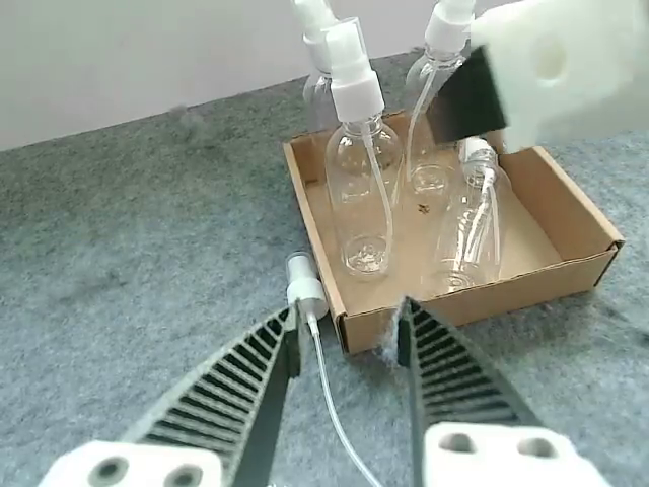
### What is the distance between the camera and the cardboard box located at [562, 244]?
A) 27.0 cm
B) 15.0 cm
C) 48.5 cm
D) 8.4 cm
A) 27.0 cm

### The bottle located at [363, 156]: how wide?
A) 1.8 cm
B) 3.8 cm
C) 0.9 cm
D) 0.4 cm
B) 3.8 cm

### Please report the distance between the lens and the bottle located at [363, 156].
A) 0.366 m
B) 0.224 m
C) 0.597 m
B) 0.224 m

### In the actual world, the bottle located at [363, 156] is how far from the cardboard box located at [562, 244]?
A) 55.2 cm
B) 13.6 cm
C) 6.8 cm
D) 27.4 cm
B) 13.6 cm

